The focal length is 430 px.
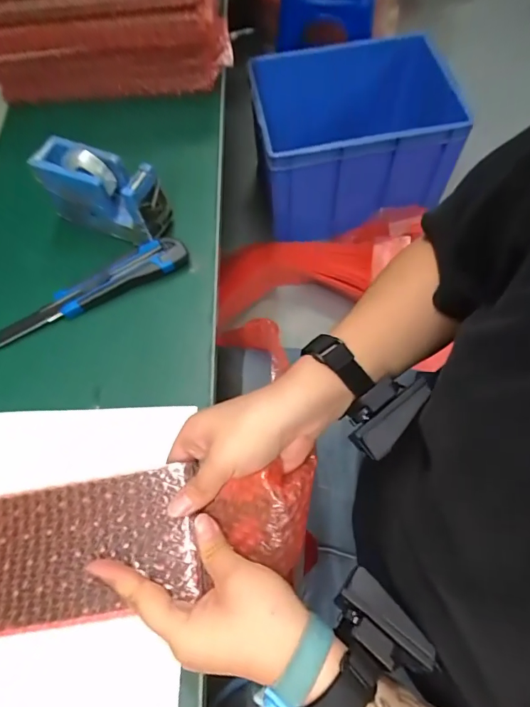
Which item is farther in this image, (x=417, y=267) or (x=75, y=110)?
(x=75, y=110)

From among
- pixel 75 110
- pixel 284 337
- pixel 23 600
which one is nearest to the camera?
pixel 23 600

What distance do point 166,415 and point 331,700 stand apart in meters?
0.245

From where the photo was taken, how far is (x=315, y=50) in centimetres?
134.4

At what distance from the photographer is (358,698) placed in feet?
0.845

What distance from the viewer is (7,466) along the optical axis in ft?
1.268

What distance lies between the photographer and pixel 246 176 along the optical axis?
1.446m

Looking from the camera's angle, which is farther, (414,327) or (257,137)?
(257,137)

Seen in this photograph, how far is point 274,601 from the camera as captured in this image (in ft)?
0.903

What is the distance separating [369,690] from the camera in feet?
0.862

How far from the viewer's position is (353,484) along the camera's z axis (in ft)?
1.526

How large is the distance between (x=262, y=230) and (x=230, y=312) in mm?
552

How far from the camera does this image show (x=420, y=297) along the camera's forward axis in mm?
352

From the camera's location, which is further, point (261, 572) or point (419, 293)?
point (419, 293)

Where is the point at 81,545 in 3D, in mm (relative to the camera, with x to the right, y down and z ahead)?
(-138, 145, 319)

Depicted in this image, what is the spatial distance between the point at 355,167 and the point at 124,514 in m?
1.152

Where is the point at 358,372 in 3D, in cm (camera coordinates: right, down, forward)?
(7.2, 1.5, 32.7)

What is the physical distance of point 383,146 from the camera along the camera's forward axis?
3.695 ft

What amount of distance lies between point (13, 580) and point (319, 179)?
1.184m

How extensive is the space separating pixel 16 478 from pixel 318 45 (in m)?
1.466

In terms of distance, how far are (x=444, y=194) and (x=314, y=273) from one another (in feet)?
1.530

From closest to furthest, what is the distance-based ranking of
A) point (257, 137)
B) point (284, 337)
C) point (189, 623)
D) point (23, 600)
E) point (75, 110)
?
point (189, 623) → point (23, 600) → point (75, 110) → point (284, 337) → point (257, 137)

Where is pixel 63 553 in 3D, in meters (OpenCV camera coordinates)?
(-0.152, 0.150, 0.319)
